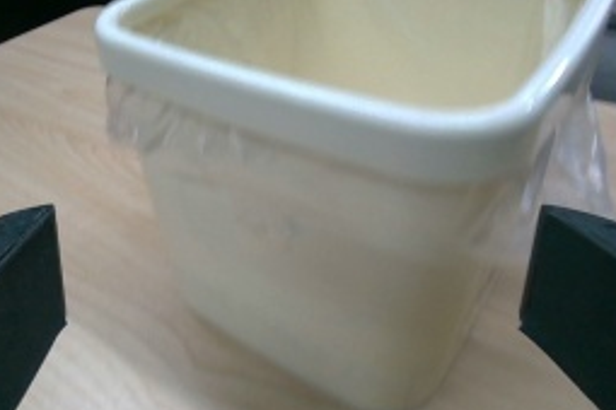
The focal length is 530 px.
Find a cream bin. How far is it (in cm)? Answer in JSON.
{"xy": [363, 145], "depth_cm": 13.4}
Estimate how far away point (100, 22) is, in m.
0.190
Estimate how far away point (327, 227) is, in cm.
16.4
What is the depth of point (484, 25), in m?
0.244
